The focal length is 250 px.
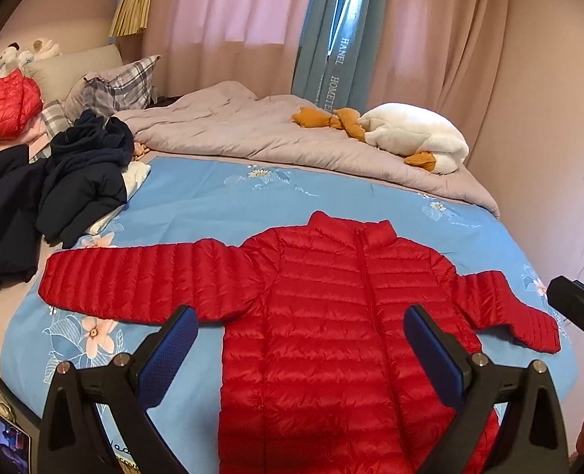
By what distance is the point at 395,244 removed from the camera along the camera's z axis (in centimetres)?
47.7

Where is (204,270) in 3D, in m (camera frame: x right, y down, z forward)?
(-0.132, 0.051, 0.353)

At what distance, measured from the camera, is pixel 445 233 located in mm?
597

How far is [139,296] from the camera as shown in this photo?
31.3 centimetres

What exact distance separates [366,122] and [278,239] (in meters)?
0.714

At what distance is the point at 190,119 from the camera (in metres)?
0.840

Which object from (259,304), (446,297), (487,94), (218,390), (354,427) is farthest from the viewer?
(487,94)

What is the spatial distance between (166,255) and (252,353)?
0.216 meters

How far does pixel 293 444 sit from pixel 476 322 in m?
0.371

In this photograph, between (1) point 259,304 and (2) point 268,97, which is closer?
(1) point 259,304

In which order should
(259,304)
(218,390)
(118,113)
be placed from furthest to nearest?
1. (118,113)
2. (259,304)
3. (218,390)

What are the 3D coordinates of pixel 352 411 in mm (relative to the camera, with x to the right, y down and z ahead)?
(68, 202, 226)

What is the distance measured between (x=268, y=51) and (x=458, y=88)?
118.3 centimetres

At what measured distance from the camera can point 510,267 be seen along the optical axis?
0.512m

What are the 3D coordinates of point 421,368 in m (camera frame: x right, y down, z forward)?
(0.178, 0.186, 0.273)

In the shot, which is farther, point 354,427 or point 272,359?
point 272,359

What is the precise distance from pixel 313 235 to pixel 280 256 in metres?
0.083

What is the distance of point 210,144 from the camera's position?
28.76 inches

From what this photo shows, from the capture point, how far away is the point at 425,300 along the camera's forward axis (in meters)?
0.379

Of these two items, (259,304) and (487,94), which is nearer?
(259,304)

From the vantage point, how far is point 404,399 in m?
0.237

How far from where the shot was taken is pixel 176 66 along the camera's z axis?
1117mm

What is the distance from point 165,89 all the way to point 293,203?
132.0 centimetres
